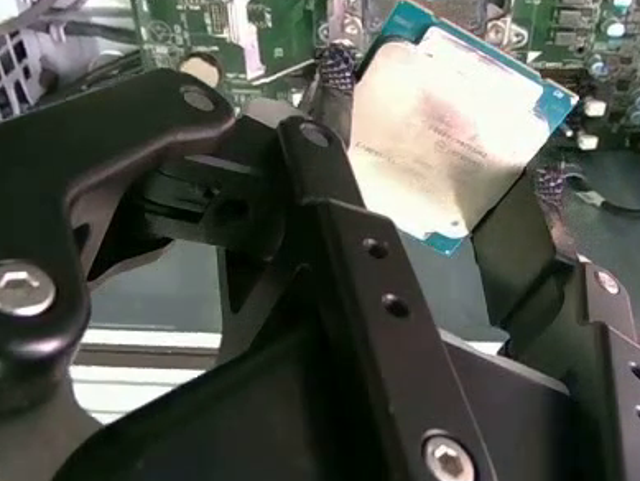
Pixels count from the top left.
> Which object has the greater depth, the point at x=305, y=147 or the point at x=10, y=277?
point at x=305, y=147
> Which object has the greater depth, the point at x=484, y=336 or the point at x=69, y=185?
point at x=484, y=336
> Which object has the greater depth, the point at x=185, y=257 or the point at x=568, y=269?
point at x=185, y=257
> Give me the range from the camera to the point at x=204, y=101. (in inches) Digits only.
4.1
